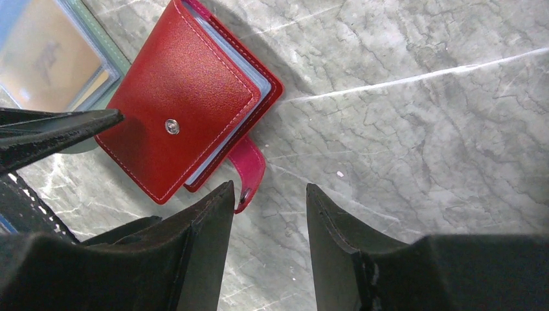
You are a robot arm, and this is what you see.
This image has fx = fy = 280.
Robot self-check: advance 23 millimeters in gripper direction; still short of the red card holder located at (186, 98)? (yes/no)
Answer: yes
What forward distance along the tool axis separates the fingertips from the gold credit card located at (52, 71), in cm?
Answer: About 8.1 centimeters, forward only.
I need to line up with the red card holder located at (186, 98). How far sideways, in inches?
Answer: Roughly 1.7 inches to the left for the red card holder located at (186, 98).
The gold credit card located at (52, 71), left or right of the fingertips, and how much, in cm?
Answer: Approximately 14.8 centimeters to the left.
